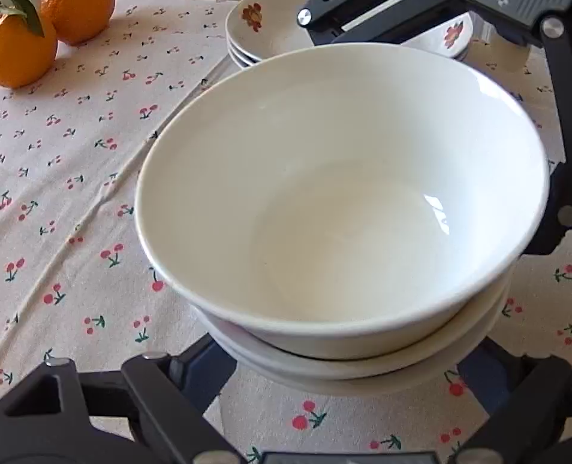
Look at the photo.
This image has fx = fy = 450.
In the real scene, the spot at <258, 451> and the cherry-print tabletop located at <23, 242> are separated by 195 millimeters, point to point.
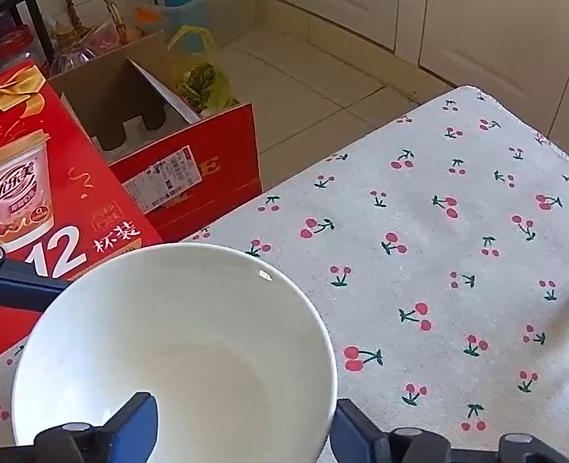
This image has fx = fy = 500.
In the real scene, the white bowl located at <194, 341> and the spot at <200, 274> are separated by 24 millimeters, point to point.
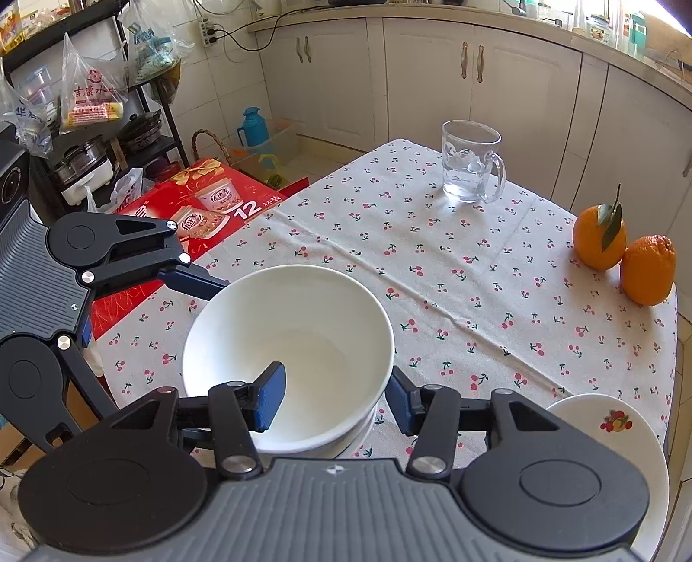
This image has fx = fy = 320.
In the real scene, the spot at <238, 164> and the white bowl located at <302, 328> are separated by 994 millimeters, point to point.
